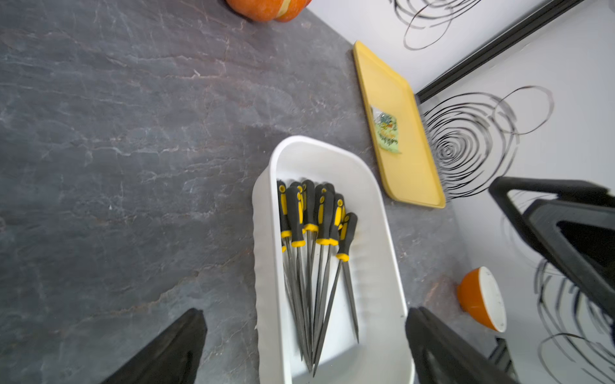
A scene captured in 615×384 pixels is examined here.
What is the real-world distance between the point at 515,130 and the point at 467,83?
0.669 ft

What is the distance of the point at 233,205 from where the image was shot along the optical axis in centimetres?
22.1

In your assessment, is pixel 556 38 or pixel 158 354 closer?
pixel 158 354

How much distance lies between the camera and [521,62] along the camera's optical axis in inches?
24.12

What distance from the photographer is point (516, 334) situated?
1.850ft

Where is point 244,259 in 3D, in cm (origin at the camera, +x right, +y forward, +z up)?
(-6.1, 21.1, -6.2)

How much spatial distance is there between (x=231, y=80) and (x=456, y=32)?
0.675 meters

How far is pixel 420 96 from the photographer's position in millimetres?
785

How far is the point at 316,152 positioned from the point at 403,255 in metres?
0.271

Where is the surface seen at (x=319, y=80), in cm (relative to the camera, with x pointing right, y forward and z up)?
(2.0, 39.5, 18.9)

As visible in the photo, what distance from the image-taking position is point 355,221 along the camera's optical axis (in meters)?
0.292

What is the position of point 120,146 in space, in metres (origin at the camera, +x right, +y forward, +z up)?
(-0.154, 0.177, 0.035)

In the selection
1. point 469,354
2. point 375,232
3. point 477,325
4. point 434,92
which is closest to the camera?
point 469,354

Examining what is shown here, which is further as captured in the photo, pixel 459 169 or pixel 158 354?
pixel 459 169

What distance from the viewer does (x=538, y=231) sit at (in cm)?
15.1

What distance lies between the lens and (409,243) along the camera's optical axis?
1.390ft

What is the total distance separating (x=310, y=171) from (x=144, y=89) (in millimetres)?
186

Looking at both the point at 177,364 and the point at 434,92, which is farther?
the point at 434,92

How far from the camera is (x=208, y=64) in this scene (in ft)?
0.839

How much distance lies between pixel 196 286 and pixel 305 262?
0.116 m

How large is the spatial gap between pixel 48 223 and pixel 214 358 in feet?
0.476

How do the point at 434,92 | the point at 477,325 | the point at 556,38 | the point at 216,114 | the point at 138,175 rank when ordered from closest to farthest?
the point at 138,175
the point at 216,114
the point at 477,325
the point at 556,38
the point at 434,92

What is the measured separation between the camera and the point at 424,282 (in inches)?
16.39
